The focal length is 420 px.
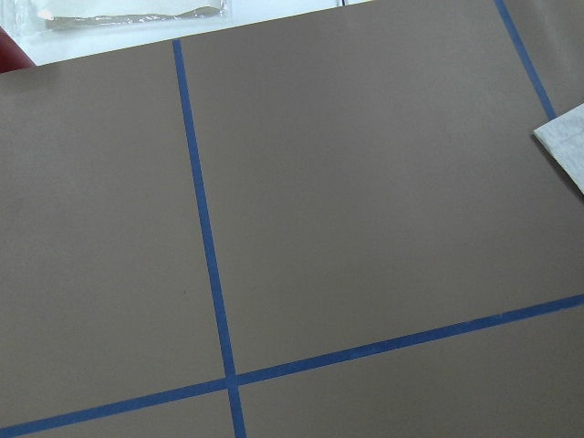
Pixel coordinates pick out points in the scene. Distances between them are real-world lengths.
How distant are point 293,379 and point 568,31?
0.518 m

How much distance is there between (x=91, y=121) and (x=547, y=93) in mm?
527

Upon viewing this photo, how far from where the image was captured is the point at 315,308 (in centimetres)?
42.3

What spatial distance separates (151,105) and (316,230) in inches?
9.59

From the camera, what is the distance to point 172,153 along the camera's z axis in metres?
0.476

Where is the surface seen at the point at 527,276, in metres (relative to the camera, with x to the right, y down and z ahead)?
(0.237, 0.055, 0.427)

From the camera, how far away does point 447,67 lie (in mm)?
499

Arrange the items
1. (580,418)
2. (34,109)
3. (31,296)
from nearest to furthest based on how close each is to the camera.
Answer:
1. (580,418)
2. (31,296)
3. (34,109)

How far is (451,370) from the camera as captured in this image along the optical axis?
0.404 metres

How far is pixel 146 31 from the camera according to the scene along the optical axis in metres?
0.637

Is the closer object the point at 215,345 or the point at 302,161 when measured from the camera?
the point at 215,345

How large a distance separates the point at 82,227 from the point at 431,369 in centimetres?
38.4

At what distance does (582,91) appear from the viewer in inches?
19.13

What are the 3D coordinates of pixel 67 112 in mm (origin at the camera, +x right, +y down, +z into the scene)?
(-262, -127, 494)

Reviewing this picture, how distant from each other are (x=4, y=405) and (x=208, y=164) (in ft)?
1.016

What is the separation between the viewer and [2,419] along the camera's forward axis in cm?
40.1

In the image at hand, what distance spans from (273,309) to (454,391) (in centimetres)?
18.8

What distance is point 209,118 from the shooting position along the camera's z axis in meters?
0.488

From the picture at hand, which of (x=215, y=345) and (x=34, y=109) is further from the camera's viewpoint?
(x=34, y=109)

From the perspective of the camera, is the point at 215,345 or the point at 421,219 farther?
the point at 421,219

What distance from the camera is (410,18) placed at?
1.709 feet

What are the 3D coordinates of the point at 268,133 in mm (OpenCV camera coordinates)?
(-27, -100, 481)

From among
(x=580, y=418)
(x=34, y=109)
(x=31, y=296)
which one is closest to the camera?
(x=580, y=418)
